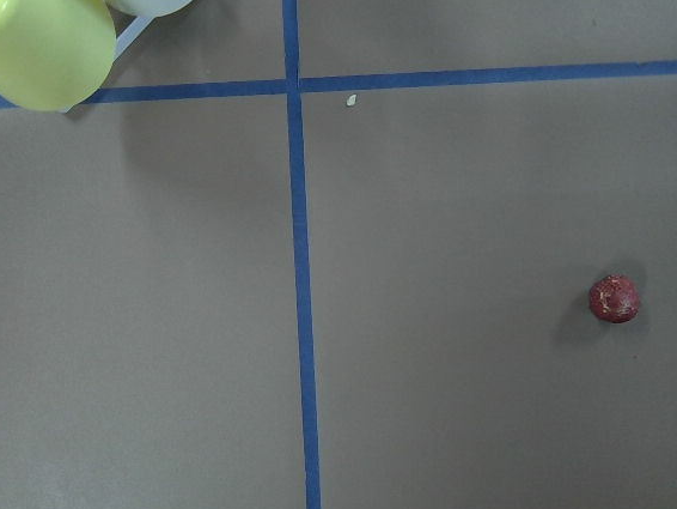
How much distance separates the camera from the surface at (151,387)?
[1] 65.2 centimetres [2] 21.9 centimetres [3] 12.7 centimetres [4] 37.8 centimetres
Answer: [4] 37.8 centimetres
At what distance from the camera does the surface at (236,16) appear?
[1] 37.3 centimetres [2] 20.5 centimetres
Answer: [1] 37.3 centimetres
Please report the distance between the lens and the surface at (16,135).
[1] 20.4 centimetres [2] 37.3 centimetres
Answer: [2] 37.3 centimetres
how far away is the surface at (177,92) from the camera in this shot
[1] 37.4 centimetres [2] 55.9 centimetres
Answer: [1] 37.4 centimetres
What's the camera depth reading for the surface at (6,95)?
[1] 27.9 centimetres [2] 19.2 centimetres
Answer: [1] 27.9 centimetres
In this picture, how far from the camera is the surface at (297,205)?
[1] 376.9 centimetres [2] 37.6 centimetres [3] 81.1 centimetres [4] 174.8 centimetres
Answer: [2] 37.6 centimetres
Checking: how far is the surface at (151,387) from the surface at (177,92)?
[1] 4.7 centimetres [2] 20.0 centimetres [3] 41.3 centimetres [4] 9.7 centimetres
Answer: [2] 20.0 centimetres
